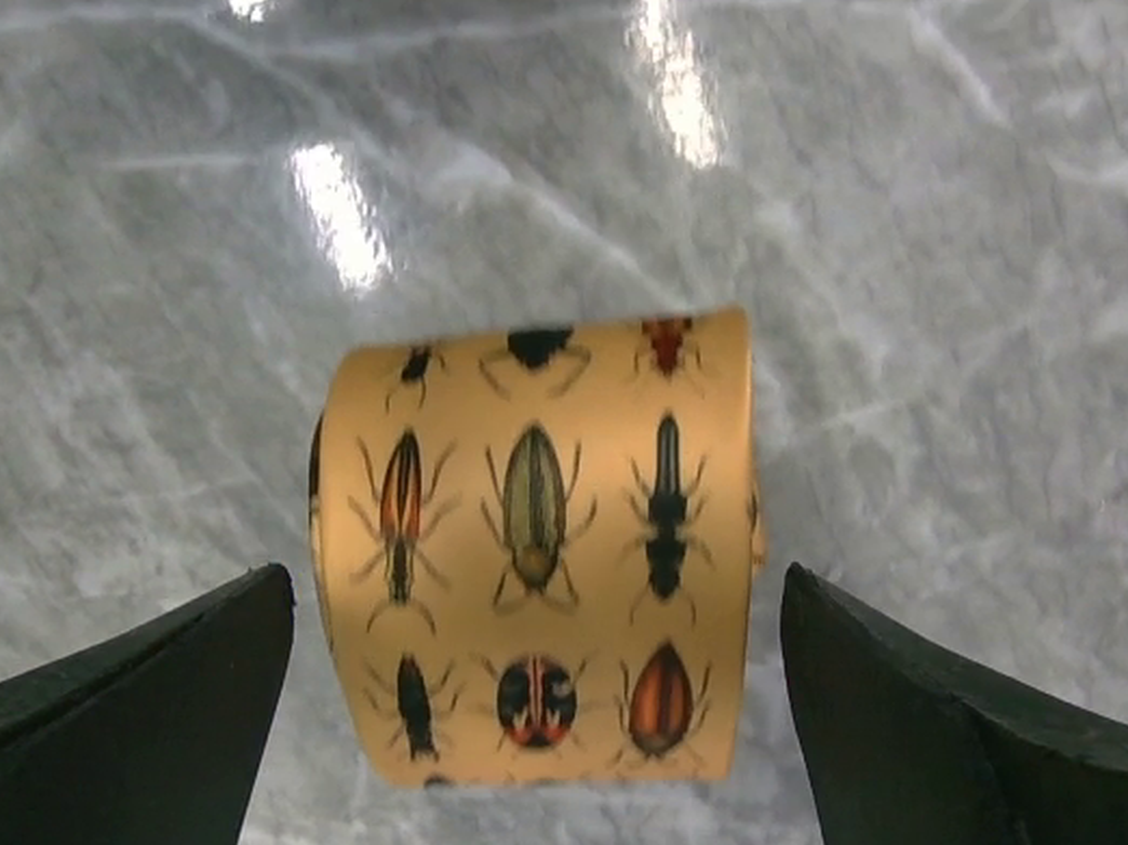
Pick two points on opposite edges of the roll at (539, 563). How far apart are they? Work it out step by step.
Actual size ~ 8.2 cm
Endpoints: (522, 330), (556, 778)
Size in pixels = sqrt((556 - 522)**2 + (778 - 330)**2) = 449 px
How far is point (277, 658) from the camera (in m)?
0.142
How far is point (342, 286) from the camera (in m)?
0.189
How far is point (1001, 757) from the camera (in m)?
0.073
